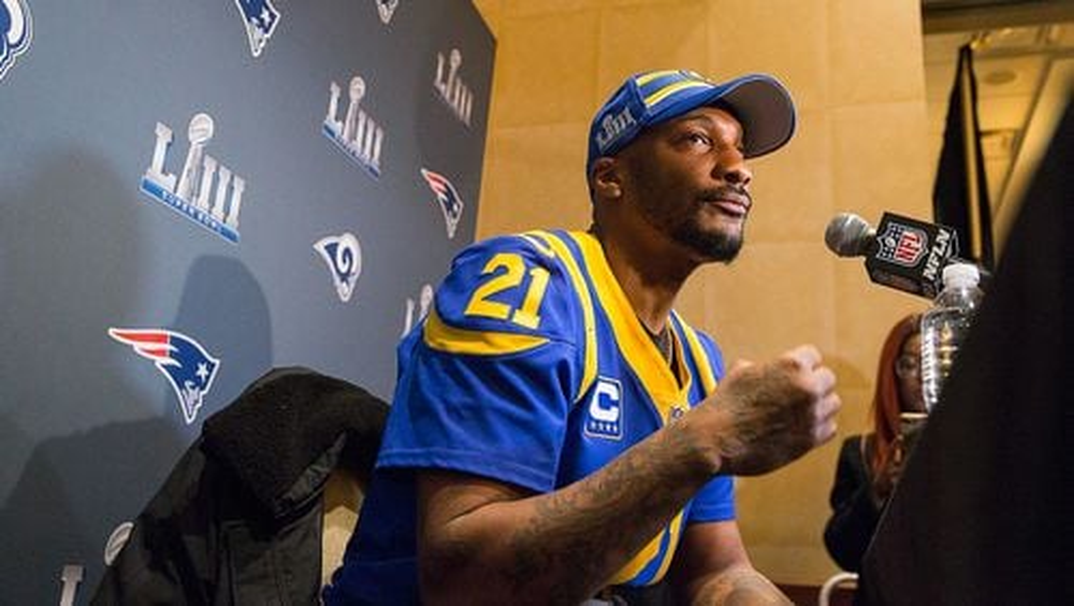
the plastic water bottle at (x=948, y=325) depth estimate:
1.41 m
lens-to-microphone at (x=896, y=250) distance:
1.44 m
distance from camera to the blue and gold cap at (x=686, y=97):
1.70 m
